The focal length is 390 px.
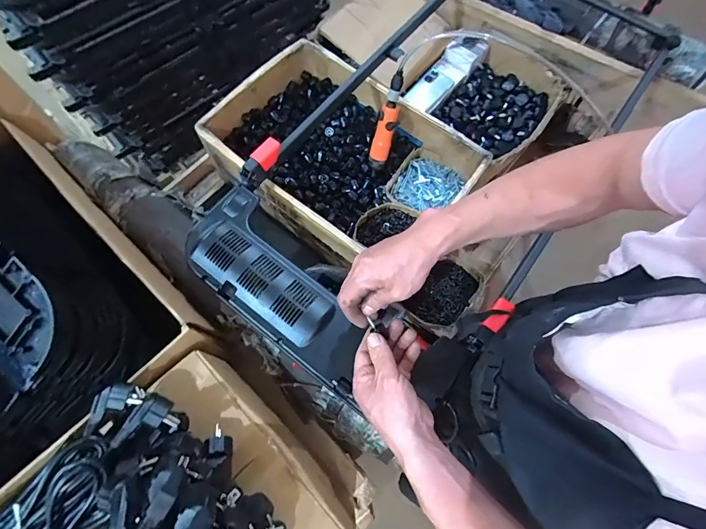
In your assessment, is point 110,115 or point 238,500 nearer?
point 238,500

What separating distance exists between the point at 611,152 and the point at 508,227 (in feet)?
0.434

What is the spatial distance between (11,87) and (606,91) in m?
1.274

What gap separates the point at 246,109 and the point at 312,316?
0.563 m

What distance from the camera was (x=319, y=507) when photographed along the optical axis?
49.1 centimetres

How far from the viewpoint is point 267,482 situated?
0.506 meters

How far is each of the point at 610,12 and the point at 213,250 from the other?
0.989m

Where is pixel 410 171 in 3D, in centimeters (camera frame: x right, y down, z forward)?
(13.5, -21.7, 89.7)

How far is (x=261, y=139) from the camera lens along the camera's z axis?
0.862 meters

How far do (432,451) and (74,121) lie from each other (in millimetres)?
2039

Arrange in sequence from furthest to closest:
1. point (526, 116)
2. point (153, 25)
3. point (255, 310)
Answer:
point (153, 25) > point (526, 116) > point (255, 310)

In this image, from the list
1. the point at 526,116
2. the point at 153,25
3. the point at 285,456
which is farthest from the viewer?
the point at 153,25

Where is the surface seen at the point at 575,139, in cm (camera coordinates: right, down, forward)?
(59.0, -33.2, 102.3)

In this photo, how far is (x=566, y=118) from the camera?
1.026m

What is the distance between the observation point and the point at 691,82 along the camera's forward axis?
0.870 meters

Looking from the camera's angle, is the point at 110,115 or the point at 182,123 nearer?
the point at 110,115

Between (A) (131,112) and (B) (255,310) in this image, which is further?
(A) (131,112)

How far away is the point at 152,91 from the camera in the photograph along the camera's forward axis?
1691 mm

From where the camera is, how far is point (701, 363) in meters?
0.250

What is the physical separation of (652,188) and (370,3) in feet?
3.005

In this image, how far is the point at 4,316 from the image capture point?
453mm

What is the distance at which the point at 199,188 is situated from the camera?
3.269 ft

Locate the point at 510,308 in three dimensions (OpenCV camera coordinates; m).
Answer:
(0.239, 0.067, 0.586)
